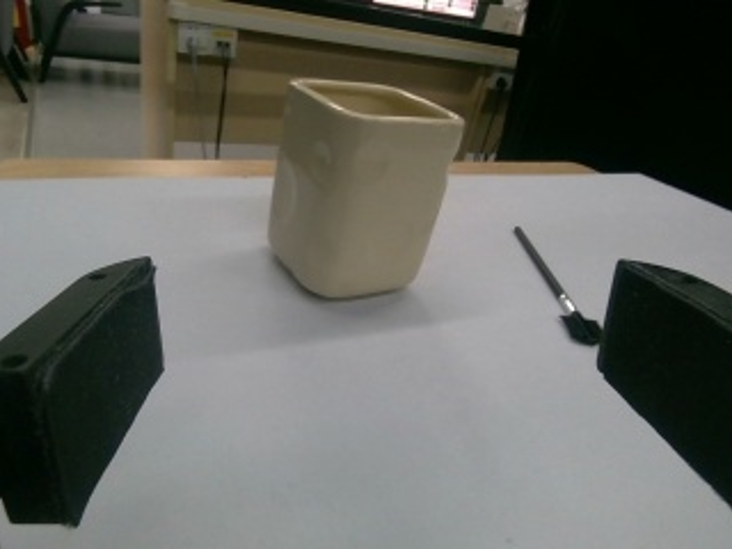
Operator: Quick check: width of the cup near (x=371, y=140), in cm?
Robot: About 9.5 centimetres across.
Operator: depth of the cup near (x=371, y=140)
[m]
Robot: Looks like 0.235 metres.
